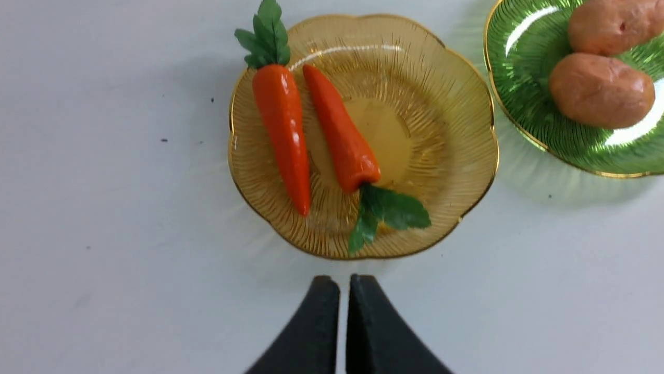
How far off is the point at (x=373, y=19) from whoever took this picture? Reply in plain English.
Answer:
It's about 45.1 centimeters away.
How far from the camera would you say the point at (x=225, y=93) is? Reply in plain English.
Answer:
I'd say 48.1 centimeters.
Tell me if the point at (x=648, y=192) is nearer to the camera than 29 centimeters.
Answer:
No.
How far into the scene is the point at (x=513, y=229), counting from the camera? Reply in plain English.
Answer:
45.3 centimeters from the camera.
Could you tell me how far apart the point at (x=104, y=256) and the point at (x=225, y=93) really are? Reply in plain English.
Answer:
Estimated: 19.4 centimeters.
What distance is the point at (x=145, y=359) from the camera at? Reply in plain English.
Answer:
The camera is 41.5 centimeters from the point at (x=145, y=359).
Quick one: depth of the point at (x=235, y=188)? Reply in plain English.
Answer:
It's roughly 45.6 centimeters from the lens.
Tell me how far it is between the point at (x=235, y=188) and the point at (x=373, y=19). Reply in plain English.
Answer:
It's about 20.9 centimeters.
